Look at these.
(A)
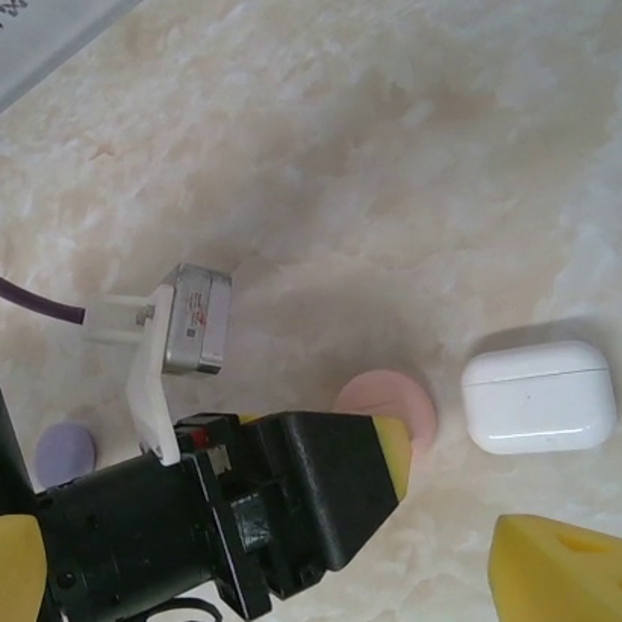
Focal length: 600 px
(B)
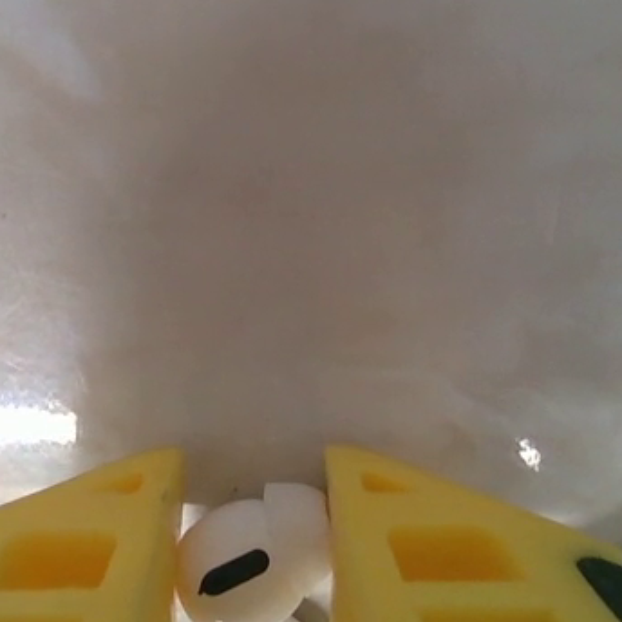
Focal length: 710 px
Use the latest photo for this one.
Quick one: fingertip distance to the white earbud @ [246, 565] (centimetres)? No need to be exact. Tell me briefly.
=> My estimate: 1 cm.
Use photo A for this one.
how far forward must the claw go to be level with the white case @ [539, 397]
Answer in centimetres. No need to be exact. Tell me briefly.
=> Approx. 14 cm.
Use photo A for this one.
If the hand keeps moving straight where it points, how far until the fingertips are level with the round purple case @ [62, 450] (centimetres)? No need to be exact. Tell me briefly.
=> I'd say 26 cm.
